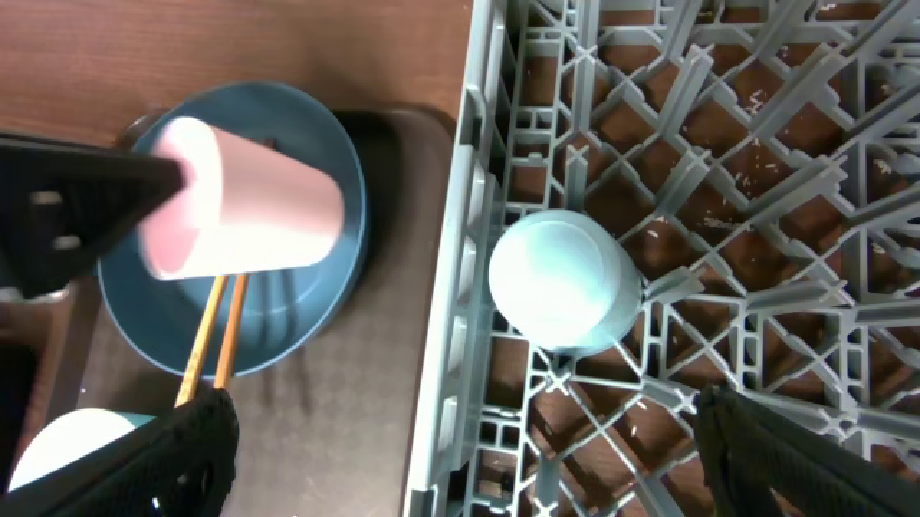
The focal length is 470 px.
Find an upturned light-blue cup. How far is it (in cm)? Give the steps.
Position in the image: (564, 277)
Edges: (521, 332), (608, 234)
Size in the image = sqrt((608 - 521)^2 + (332 - 234)^2) = 131 px
True size: about 5.6 cm
Distance = focal length * true size / size in the image = 470 * 5.6 / 131 = 20.1 cm
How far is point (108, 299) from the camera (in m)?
0.314
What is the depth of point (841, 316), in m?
0.247
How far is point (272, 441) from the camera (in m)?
0.323
